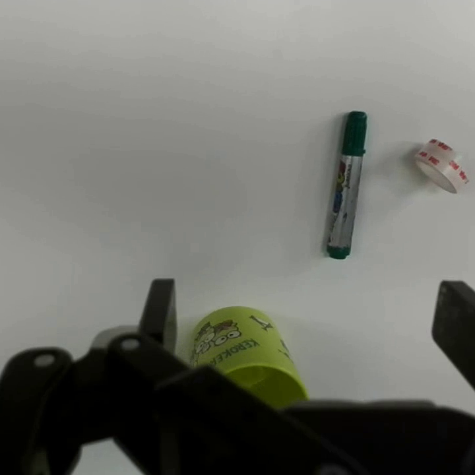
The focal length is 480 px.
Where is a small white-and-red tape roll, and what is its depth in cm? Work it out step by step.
Pixel: (442, 164)
Edge pixels: (422, 146), (462, 186)
Span in pixels = √((462 - 422)² + (186 - 146)²) = 57 px
True span ≈ 4.3 cm
Depth = focal length × true span / span in pixels = 480 × 4.3 / 57 = 36.2 cm
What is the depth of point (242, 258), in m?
0.414
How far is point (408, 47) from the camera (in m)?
0.372
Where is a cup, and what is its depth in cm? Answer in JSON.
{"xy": [241, 344], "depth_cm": 36.0}
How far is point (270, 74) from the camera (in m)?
0.369
